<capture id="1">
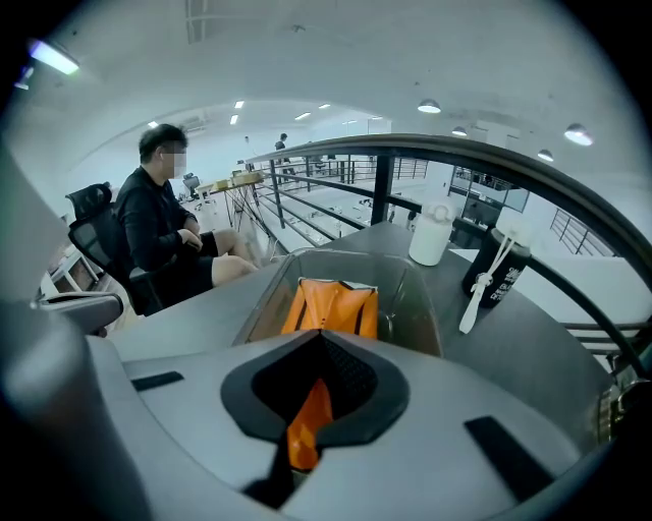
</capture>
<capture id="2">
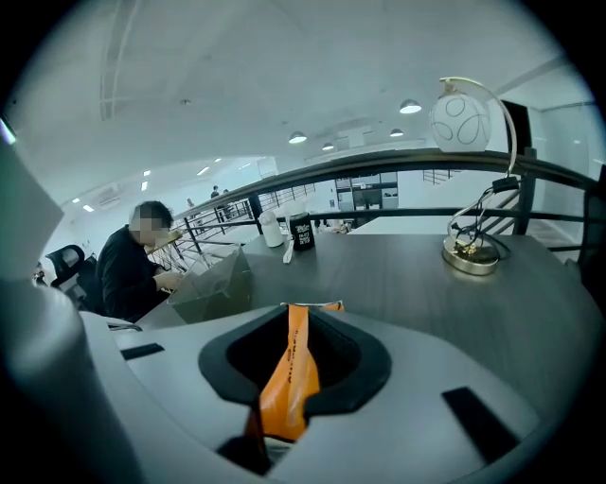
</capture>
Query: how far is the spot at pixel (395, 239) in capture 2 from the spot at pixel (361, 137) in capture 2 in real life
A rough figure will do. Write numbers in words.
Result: five hundred ninety-six centimetres
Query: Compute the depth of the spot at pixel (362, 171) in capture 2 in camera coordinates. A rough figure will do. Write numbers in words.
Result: forty-nine centimetres
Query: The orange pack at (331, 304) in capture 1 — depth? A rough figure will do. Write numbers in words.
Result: thirteen centimetres
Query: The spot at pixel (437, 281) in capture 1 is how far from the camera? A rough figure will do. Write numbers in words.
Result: twenty-four centimetres
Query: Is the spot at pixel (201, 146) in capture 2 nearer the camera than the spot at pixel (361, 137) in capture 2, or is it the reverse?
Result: the spot at pixel (201, 146) in capture 2
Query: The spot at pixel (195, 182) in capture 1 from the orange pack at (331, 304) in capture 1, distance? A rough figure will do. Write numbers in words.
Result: five hundred ninety-three centimetres
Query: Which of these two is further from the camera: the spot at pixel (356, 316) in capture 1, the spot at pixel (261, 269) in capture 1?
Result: the spot at pixel (261, 269) in capture 1
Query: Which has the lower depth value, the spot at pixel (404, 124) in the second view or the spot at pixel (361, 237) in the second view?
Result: the spot at pixel (361, 237) in the second view
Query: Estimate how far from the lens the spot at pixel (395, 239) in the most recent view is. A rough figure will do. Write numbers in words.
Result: forty centimetres
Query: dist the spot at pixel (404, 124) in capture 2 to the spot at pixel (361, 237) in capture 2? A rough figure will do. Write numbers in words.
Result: five hundred ninety-six centimetres
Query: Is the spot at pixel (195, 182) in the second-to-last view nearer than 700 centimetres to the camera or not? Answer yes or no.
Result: yes
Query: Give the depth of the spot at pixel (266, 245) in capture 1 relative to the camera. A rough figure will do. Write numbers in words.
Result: one hundred eighty-one centimetres
